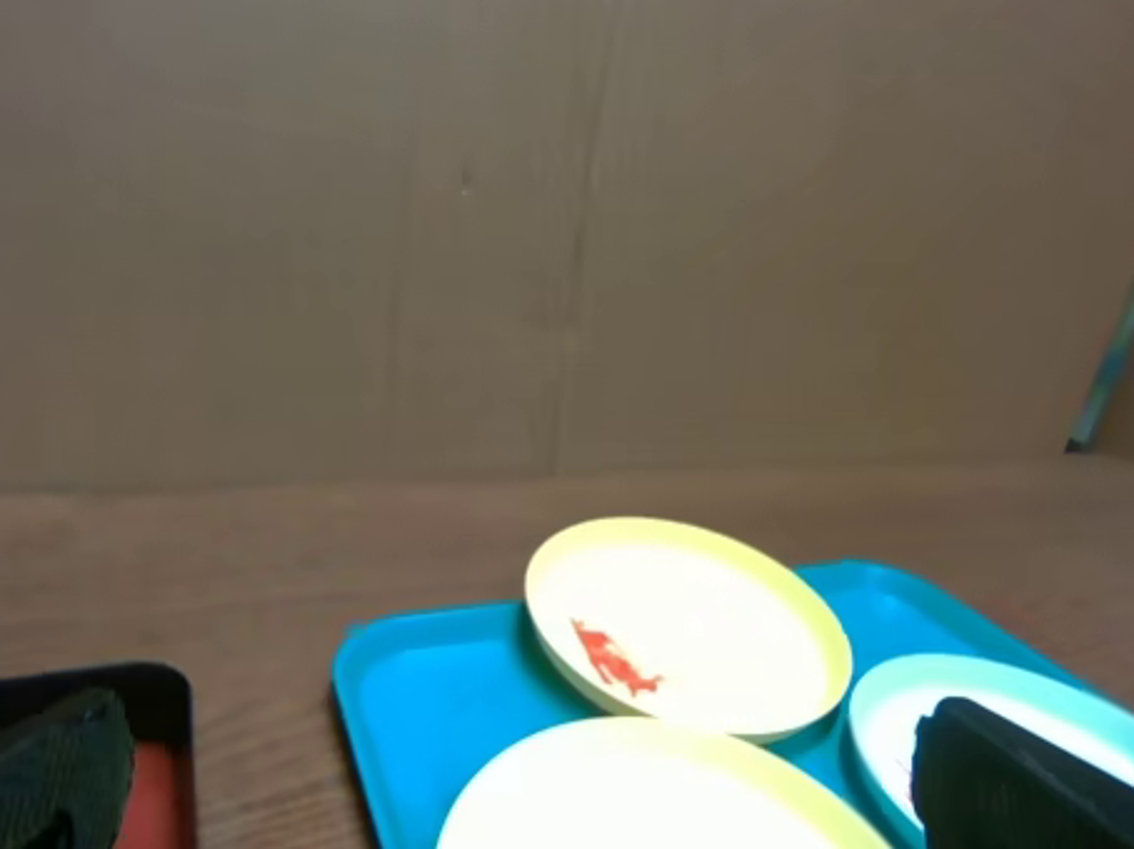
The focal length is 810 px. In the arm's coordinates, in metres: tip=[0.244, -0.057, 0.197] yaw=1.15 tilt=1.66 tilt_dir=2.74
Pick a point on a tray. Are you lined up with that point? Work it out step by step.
Tray: at (453, 690)
Where the gripper would land if lowered vertically: below the image
Error right in the image ≈ -0.010 m
Error up in the image ≈ 0.269 m
Image right, in the arm's axes = (cos(yaw), sin(yaw)) = (cos(1.15), sin(1.15)) = (0.408, 0.913)
Image up, in the arm's axes = (-sin(yaw), cos(yaw)) = (-0.913, 0.408)
Move = error right × image right + error up × image up = -0.010 × (0.408, 0.913) + 0.269 × (-0.913, 0.408) = (-0.250, 0.101) m
New position = tip + move = (0.244, -0.057) + (-0.250, 0.101) = (-0.006, 0.044) m
Length of the move = √((-0.250)² + 0.101²) = 0.270 m
Lined up (within 0.02 m)? 0.270 ≥ 0.02, so no
